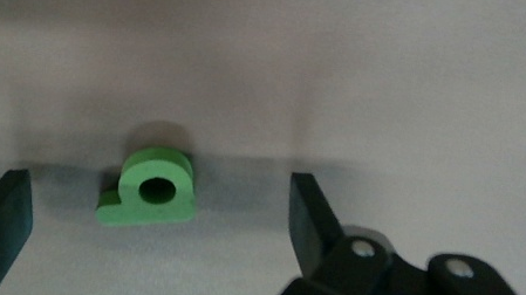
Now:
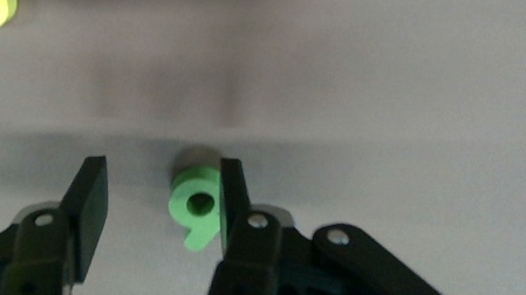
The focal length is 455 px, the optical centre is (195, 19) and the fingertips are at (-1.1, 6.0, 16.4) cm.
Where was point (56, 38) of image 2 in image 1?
[2, 43]
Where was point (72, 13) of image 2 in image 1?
[23, 17]
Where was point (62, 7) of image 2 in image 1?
[12, 9]
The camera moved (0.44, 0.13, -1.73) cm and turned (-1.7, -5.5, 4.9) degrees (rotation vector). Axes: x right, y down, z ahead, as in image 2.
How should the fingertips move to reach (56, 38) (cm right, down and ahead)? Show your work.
Same point in image 1: (2, 43)
Lens distortion: small
With the camera's turn undone = (2, 43) rotated by (1.7, 5.5, -4.9) degrees = (54, 43)
Parallax in y = 43 - 38 = 5 px, too small to triangulate
Depth ≈ 15.8 cm
Right of the camera = (x - centre x) · depth / focal length = (56 - 195) · 15.8 / 455 = -4.8 cm
Down from the camera = (y - centre y) · depth / focal length = (38 - 19) · 15.8 / 455 = 0.7 cm
From the fingertips = (right, down, depth) - fingertips = (-4.8, 0.7, 15.8) - (-1.1, 6.0, 16.4) = (-3.7, -5.3, -0.6) cm
If I closed now, would that point be between the fingertips? no
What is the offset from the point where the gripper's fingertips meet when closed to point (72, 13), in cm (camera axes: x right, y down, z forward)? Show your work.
Same point in image 1: (23, 17)
Lens distortion: small
With the camera's turn undone = (23, 17) rotated by (1.7, 5.5, -4.9) degrees = (71, 16)
Parallax in y = 16 - 13 = 3 px, too small to triangulate
Depth ≈ 15.5 cm
Right of the camera = (x - centre x) · depth / focal length = (72 - 195) · 15.5 / 455 = -4.2 cm
Down from the camera = (y - centre y) · depth / focal length = (13 - 19) · 15.5 / 455 = -0.2 cm
From the fingertips = (right, down, depth) - fingertips = (-4.2, -0.2, 15.5) - (-1.1, 6.0, 16.4) = (-3.1, -6.2, -0.9) cm
If I closed now, would that point be between the fingertips? no
